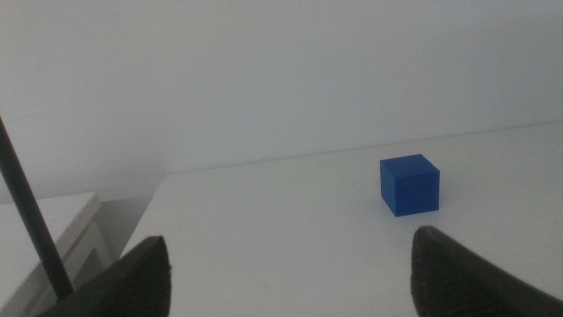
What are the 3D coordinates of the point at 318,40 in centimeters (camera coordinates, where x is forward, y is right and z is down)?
(56.2, 5.3, -16.6)

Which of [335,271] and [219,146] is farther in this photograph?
[219,146]

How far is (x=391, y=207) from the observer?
0.452 meters

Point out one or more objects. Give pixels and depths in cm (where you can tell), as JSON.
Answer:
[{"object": "thin dark cable", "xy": [31, 221]}, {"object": "blue cube", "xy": [409, 186], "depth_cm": 42.5}]

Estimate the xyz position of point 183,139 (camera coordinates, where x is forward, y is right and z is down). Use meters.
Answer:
(0.611, -0.149, -0.029)

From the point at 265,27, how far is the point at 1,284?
430 mm

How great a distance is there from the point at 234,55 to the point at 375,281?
36.3 centimetres

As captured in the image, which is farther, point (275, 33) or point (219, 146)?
point (219, 146)

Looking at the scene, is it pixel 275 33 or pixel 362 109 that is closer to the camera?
pixel 275 33

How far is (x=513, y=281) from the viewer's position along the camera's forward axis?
0.084 m

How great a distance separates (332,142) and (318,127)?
0.035 m

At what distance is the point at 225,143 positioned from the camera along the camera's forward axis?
0.615 meters

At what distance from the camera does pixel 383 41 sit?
56.8 centimetres

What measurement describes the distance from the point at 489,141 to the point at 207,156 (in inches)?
16.76

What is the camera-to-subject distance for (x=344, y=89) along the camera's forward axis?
59.1 cm

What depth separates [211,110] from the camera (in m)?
0.594

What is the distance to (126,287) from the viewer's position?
0.091m

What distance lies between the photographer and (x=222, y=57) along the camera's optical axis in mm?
565
